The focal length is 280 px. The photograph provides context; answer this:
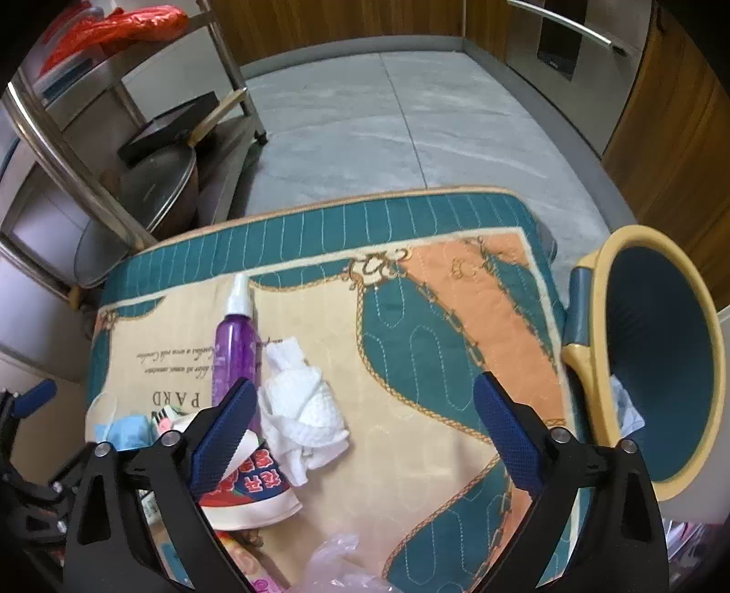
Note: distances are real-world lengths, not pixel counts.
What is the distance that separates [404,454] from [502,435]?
98mm

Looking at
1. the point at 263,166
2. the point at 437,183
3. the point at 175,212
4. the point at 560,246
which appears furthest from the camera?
the point at 263,166

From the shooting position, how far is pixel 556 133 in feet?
1.835

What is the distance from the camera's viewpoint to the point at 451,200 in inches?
9.04

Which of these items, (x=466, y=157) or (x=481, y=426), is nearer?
(x=481, y=426)

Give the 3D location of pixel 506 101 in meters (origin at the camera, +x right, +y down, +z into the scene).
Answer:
(0.489, -0.697, 0.700)

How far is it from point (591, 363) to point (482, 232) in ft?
0.432

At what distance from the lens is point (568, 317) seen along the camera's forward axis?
167 mm

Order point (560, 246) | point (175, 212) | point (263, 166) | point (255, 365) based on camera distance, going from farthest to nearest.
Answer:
point (263, 166)
point (560, 246)
point (175, 212)
point (255, 365)

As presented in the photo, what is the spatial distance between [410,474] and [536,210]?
57.4 cm

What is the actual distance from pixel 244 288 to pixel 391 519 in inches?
7.84

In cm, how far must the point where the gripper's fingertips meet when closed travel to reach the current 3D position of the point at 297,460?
6.3

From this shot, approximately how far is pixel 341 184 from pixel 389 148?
0.553 feet

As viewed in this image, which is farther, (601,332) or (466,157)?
(466,157)

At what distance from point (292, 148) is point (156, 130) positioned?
0.376 meters

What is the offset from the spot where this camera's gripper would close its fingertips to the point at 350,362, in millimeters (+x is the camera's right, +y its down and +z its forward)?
(-11, 6, 62)

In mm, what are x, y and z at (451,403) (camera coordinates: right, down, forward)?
(57, 67, 170)

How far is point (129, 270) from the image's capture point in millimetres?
243

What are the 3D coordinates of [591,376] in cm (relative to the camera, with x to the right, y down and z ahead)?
(14.7, 4.8, 13.4)

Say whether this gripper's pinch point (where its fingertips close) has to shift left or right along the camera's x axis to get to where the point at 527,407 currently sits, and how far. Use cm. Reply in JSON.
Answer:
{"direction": "right", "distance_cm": 5.4}

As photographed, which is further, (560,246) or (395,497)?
(560,246)

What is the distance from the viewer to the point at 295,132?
2.291ft

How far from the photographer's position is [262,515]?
0.128 meters

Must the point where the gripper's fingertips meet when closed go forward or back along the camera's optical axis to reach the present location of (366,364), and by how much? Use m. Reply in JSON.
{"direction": "forward", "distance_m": 0.060}

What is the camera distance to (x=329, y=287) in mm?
215

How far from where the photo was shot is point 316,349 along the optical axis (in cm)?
19.7

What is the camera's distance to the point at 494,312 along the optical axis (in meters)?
0.187
